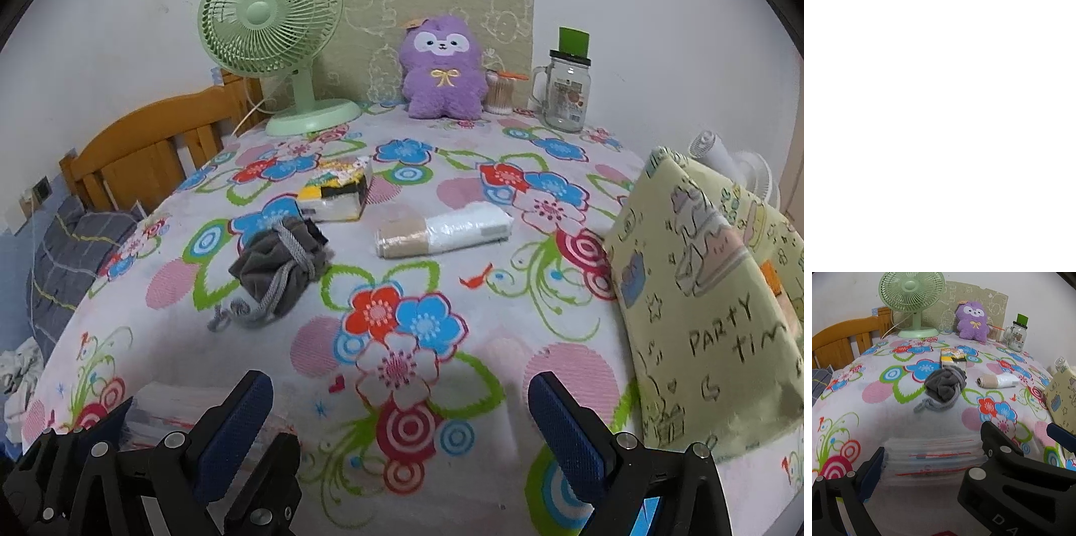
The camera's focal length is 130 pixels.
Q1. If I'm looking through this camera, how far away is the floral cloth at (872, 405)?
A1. It's about 15.9 cm away.

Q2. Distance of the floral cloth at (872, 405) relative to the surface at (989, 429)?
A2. Estimated: 15.4 cm.

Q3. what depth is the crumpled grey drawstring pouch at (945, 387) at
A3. Looks like 15.9 cm.

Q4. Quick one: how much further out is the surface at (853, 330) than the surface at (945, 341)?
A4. 6.1 cm.

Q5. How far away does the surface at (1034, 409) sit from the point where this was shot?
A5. It's 19.1 cm away.

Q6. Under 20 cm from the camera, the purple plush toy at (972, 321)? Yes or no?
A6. no

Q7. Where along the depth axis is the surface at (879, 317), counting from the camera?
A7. I'd say 44.0 cm.

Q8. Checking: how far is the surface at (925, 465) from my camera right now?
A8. Looks like 9.5 cm.

